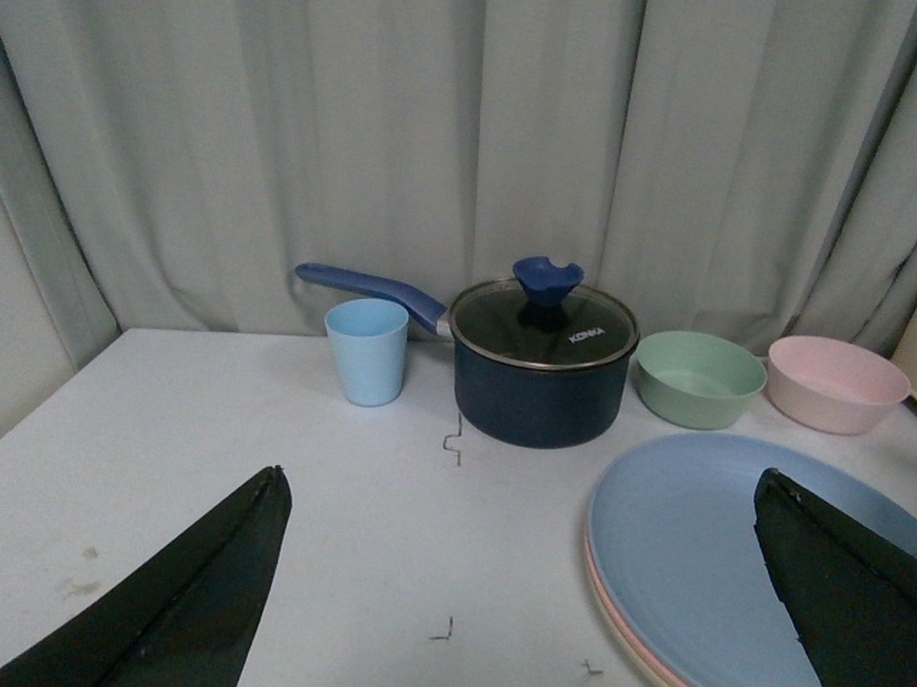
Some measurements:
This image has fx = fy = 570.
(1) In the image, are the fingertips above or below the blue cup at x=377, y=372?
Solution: In the image, the fingertips are below the blue cup at x=377, y=372.
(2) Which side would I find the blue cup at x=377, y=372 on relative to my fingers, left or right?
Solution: Going by the photo, left.
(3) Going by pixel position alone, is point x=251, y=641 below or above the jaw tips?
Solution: Point x=251, y=641 appears below the jaw tips in the image.
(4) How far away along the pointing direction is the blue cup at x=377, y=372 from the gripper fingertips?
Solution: 14.5 in.
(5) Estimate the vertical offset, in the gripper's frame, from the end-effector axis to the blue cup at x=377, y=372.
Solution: You'd move 8.3 in down.
